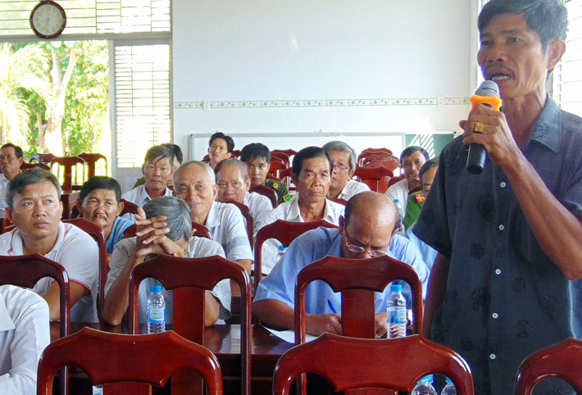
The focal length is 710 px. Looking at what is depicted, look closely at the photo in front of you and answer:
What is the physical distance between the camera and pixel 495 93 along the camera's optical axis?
131cm

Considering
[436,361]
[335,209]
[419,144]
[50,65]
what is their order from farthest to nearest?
[50,65] > [419,144] > [335,209] > [436,361]

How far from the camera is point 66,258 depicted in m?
2.72

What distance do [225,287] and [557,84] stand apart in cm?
411

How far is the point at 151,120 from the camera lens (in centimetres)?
879

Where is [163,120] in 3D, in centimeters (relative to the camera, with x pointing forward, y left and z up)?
(878, 159, 95)

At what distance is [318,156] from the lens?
388 cm

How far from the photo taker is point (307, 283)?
6.59 feet

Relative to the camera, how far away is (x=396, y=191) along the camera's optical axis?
4.76 metres

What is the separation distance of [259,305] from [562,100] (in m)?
4.06

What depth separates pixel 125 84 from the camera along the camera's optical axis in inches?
344

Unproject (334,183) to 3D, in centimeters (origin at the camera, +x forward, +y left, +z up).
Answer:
(474, -28, 9)

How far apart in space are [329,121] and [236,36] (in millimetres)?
1478

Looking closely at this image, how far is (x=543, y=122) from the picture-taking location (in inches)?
52.6

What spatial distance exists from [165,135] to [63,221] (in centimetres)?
581

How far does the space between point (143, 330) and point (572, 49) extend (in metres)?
4.20

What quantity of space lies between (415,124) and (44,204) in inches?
239

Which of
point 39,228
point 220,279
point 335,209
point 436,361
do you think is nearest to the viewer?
point 436,361

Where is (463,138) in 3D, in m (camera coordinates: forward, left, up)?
(1.30, -0.31, 0.11)

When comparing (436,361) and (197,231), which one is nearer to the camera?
(436,361)

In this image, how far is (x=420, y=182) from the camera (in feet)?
14.5

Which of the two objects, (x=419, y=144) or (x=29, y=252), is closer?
(x=29, y=252)
